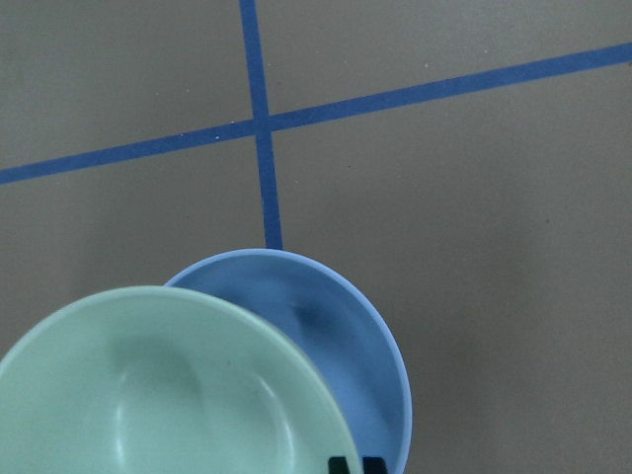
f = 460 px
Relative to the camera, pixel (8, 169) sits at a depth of 12.1 inches.
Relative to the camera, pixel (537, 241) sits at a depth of 9.3 inches.
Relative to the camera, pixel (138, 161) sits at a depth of 11.3 inches.
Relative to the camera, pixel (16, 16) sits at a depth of 12.5 inches.
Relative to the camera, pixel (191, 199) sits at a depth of 10.9 inches.
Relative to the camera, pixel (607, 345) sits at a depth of 8.9 inches.
